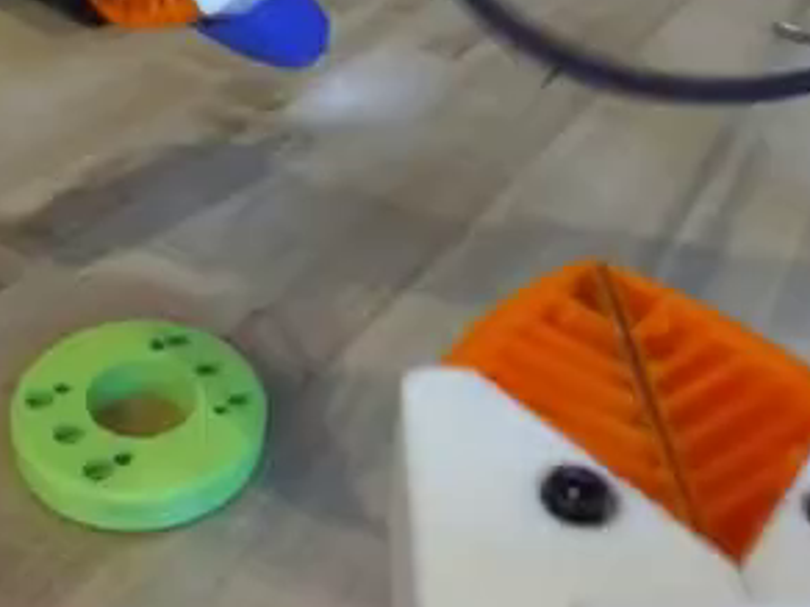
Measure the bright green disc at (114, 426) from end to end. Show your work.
Physical size ≈ 8.5 cm
Edges: (12, 426), (264, 426)
Size in the image = 264 - 12 = 252 px
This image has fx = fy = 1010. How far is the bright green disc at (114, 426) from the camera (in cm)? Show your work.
Distance from the camera = focal length * physical size / size in the image = 1010 * 8.5 / 252 = 34.1 cm
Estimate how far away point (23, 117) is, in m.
0.537
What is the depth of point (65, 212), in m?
0.473
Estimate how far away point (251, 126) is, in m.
0.561
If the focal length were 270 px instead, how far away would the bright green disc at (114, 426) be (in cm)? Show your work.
Distance from the camera = focal length * physical size / size in the image = 270 * 8.5 / 252 = 9.1 cm
